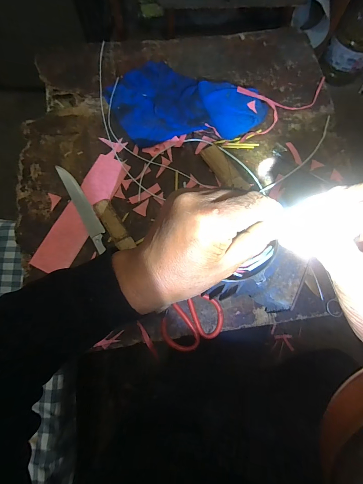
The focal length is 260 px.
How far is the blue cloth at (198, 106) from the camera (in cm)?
58.9
